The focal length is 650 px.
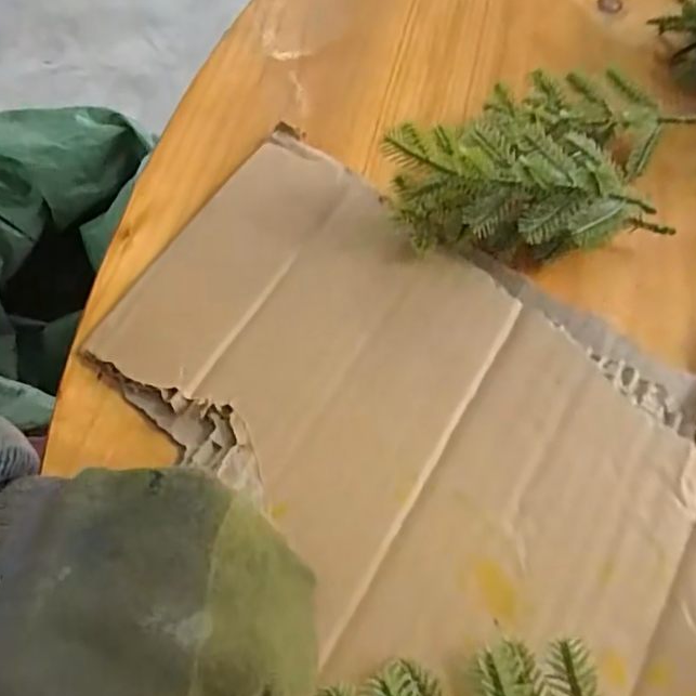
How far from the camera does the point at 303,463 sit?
23.4 cm

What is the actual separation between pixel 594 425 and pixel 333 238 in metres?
0.123

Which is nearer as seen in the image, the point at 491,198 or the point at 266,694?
the point at 266,694

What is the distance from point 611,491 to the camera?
0.247m

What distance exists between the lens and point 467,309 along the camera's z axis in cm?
27.3

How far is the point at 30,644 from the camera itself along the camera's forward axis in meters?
0.157

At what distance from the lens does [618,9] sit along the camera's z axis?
1.276ft

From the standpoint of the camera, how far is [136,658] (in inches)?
6.58

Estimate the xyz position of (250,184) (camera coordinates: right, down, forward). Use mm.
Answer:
(-46, -75, 288)

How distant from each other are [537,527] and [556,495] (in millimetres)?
14

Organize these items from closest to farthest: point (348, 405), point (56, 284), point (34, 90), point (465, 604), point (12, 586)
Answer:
point (12, 586), point (465, 604), point (348, 405), point (56, 284), point (34, 90)

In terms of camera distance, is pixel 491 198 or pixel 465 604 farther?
pixel 491 198

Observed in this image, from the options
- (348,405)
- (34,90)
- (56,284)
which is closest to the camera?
(348,405)

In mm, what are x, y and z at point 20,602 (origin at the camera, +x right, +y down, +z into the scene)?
(-86, 67, 161)

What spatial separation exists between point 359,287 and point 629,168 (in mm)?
153

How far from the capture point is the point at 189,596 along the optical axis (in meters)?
0.179

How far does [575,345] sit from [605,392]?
0.070 ft

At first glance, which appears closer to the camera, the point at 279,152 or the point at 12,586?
the point at 12,586

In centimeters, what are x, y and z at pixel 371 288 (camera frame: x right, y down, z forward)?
(0.8, -2.5, 27.1)

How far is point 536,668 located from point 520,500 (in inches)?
2.08

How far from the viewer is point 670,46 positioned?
0.375m

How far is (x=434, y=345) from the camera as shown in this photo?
26.4 cm

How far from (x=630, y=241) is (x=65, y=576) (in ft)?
0.877
